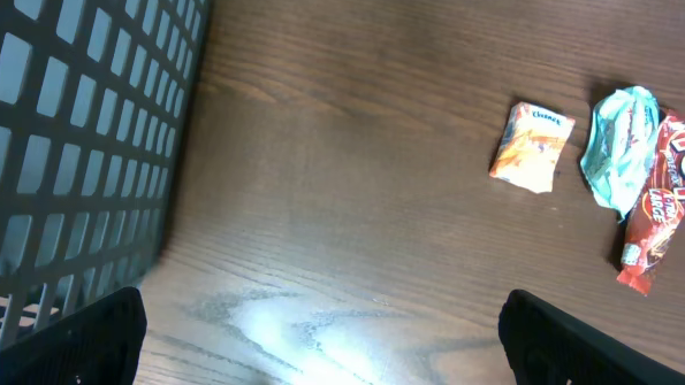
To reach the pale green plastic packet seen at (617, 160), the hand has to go right.
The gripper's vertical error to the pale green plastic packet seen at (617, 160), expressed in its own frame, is 2.2 inches down.
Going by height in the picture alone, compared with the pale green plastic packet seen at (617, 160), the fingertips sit lower.
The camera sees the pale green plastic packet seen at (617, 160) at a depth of 12.9 inches.
